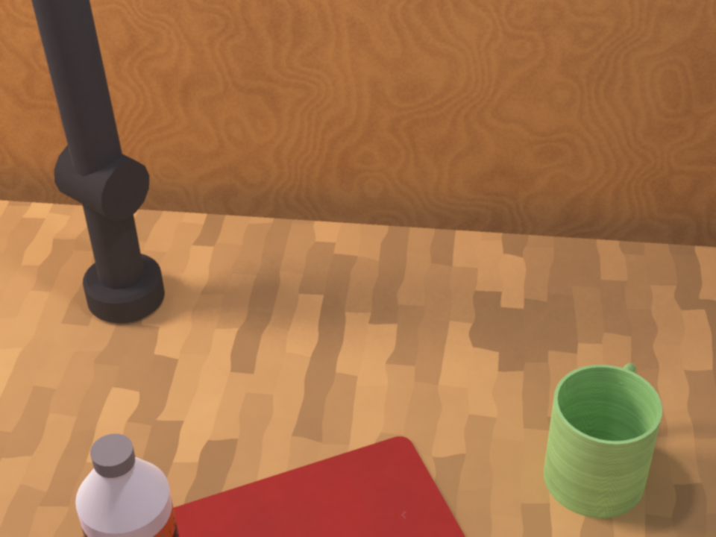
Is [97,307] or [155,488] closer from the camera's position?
[155,488]

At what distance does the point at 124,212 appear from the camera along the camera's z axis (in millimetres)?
1073

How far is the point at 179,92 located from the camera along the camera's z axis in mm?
1233

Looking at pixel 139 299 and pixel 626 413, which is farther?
pixel 139 299

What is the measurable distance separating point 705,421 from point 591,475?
17.3 cm

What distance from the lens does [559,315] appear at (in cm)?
115.0

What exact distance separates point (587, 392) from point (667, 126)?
35.0 centimetres

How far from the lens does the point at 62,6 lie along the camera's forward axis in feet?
3.053

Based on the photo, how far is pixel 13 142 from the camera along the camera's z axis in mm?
1307

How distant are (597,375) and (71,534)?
0.466 metres

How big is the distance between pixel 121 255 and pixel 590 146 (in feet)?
1.657

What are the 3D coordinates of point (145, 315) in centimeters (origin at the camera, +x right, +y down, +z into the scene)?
(-21.5, 4.7, 115.1)

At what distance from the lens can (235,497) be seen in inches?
38.62

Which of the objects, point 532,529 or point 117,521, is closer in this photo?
point 117,521

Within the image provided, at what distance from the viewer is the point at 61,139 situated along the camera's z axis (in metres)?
1.296

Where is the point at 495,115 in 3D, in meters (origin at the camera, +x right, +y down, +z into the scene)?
(0.146, -0.162, 1.203)

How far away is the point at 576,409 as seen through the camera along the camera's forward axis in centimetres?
99.3
